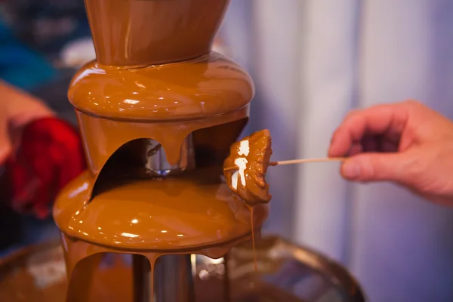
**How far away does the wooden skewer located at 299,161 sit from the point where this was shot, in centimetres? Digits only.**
70.0

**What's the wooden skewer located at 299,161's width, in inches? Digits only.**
0.1

